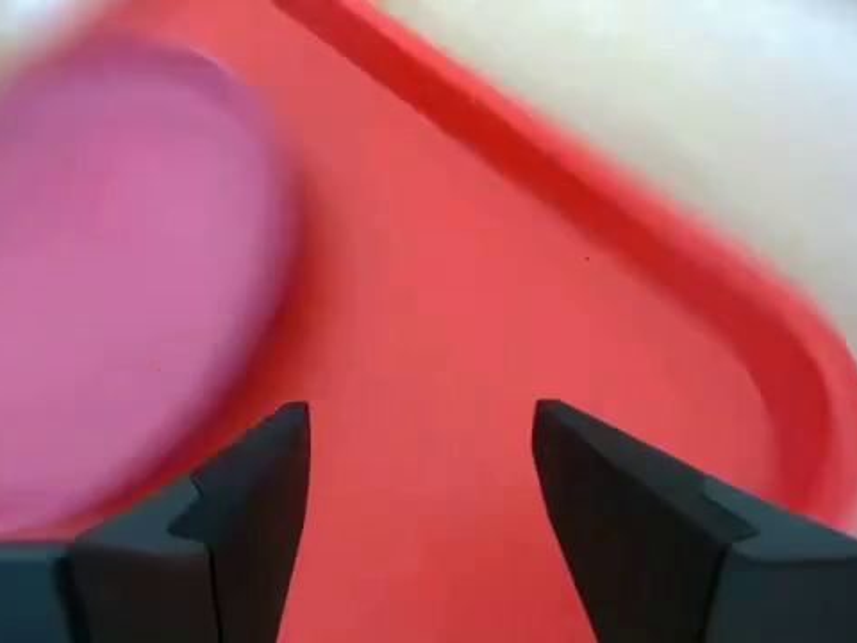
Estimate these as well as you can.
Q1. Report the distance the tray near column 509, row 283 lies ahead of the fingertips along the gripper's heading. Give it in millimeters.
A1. 132 millimeters.

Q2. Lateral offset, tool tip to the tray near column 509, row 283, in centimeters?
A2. Right 4.9 centimeters.

